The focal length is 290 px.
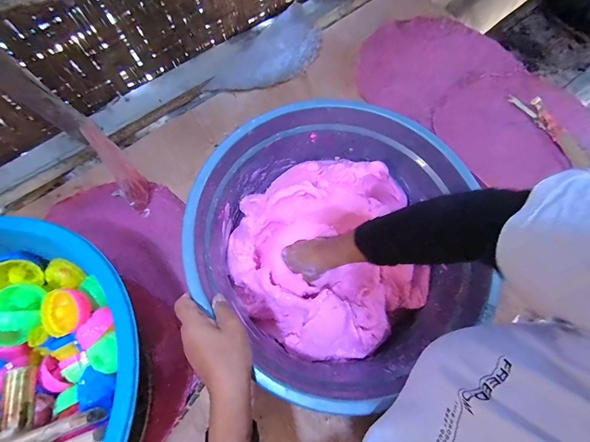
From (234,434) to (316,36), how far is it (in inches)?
31.25

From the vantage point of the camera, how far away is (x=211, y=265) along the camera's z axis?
41.3cm

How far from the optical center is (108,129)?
0.666m

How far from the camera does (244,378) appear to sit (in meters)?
0.301

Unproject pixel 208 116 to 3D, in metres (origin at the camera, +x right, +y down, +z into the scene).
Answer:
(-0.193, -0.233, 0.650)

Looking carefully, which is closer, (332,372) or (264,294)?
(332,372)

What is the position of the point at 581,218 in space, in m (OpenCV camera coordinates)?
(0.179, -0.001, 0.182)

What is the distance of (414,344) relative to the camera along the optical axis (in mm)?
409

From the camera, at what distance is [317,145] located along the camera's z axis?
0.534 metres

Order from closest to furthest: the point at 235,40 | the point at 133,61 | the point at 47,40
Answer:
the point at 47,40 < the point at 133,61 < the point at 235,40

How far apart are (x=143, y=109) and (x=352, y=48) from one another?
1.715 feet

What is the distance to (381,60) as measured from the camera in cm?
70.6

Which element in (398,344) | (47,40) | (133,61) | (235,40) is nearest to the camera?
(398,344)

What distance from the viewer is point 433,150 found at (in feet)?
1.442

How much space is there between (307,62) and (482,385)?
0.699 meters

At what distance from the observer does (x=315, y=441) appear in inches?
17.67

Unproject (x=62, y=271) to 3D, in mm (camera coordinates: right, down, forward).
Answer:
(-340, 73, 428)

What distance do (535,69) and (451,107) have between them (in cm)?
45.0

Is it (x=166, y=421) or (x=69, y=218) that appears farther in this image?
(x=69, y=218)

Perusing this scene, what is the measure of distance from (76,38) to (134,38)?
4.21 inches

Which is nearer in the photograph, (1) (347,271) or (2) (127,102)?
(1) (347,271)

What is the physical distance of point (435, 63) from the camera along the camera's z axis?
27.53 inches

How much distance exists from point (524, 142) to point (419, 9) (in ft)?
1.373
